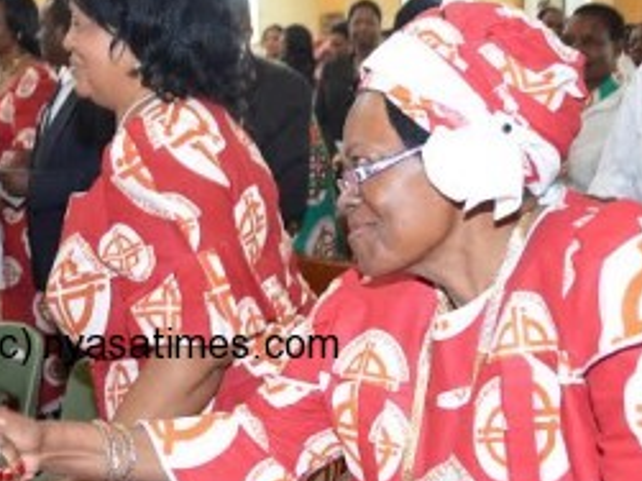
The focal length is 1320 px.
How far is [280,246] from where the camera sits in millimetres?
2795

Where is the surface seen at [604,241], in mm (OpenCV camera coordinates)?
(320, 3, 1565)

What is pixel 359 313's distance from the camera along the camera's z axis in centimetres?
195

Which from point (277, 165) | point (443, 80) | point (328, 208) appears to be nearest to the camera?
point (443, 80)

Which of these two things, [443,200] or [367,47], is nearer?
[443,200]

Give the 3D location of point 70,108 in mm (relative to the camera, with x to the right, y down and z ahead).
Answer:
(-844, -447, 4432)

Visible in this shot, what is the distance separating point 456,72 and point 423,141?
0.10 meters

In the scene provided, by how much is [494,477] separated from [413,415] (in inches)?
6.8

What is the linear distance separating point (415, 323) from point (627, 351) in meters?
0.42

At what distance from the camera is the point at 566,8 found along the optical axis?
70.8ft

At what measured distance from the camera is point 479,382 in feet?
5.51

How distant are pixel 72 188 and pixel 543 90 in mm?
2973

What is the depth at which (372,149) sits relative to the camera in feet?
5.71

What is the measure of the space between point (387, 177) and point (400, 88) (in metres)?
0.12

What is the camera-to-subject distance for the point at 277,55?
512 inches

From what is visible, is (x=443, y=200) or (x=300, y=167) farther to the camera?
(x=300, y=167)

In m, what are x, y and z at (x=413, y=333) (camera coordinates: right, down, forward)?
(0.13, 0.13, 1.86)

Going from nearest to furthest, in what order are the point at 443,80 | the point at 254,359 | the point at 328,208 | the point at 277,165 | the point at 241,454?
the point at 443,80
the point at 241,454
the point at 254,359
the point at 277,165
the point at 328,208

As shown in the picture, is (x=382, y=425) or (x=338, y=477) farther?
(x=338, y=477)

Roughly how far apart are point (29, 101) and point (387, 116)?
13.6 ft

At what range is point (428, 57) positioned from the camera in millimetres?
1670

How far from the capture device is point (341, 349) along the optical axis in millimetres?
1942

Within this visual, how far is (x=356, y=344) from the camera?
6.26ft
